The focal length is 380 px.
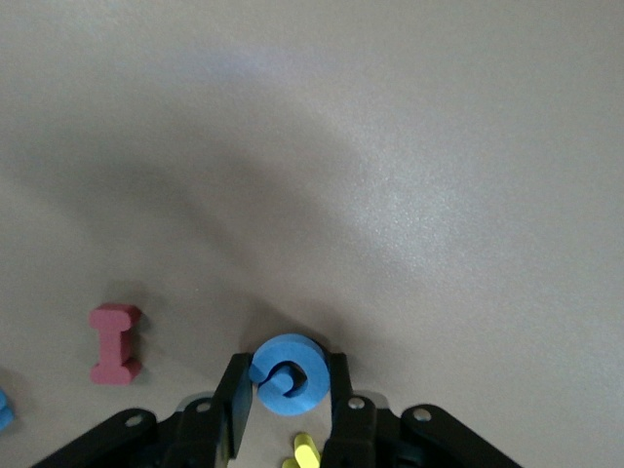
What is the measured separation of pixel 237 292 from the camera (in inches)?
5.86

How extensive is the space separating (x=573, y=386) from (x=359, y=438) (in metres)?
0.120

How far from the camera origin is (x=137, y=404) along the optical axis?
0.510 ft

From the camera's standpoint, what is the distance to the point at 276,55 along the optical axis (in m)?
0.135

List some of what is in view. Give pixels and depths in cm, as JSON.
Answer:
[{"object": "round blue letter", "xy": [289, 373], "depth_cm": 14.4}]

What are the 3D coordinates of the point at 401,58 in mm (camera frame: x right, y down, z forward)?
(32, -64, 137)

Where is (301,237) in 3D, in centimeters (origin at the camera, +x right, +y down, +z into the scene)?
(-0.5, 0.1, 14.6)

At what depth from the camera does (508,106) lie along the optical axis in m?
0.141

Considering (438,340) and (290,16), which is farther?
(438,340)

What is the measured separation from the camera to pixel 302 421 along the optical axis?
0.521 ft

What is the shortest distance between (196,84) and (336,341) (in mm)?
112

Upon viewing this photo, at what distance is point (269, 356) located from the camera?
0.470 ft

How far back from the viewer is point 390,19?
135mm

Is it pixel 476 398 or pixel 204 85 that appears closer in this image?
pixel 204 85

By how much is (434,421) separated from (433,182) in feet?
0.274

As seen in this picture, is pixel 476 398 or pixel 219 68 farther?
pixel 476 398

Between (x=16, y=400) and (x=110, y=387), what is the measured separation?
0.126 feet

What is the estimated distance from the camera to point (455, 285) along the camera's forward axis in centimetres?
15.1
